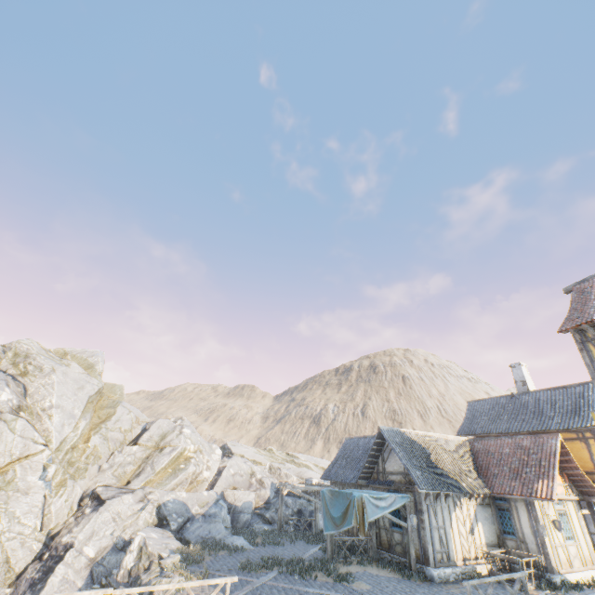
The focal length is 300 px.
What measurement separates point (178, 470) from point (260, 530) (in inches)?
283

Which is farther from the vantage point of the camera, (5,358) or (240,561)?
(5,358)

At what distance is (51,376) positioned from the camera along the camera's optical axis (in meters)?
21.9

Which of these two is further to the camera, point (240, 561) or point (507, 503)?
point (507, 503)

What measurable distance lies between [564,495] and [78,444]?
30065mm

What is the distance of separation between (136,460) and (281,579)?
49.2ft

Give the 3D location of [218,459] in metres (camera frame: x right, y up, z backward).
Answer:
(-6.80, -13.88, -25.45)

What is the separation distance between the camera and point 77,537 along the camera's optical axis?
15.9 meters

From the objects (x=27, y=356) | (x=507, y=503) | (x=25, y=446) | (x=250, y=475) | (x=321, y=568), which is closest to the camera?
(x=321, y=568)

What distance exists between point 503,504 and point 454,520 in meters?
3.25

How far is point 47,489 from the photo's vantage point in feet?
57.6

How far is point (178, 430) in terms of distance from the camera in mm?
25688

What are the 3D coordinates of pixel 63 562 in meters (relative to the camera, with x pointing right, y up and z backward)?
(-11.67, -13.25, -14.85)

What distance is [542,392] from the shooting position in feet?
72.0

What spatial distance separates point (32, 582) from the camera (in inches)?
563

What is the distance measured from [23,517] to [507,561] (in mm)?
25609

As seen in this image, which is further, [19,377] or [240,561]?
[19,377]

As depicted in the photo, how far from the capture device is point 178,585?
24.4 feet

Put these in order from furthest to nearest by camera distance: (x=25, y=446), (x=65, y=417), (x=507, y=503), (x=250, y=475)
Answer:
(x=250, y=475) → (x=65, y=417) → (x=25, y=446) → (x=507, y=503)

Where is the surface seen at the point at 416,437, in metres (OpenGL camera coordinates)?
(7.35, -8.68, -18.45)

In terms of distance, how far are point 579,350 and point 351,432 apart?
71991 millimetres

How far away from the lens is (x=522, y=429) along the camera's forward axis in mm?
20500

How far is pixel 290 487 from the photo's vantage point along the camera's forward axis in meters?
19.4
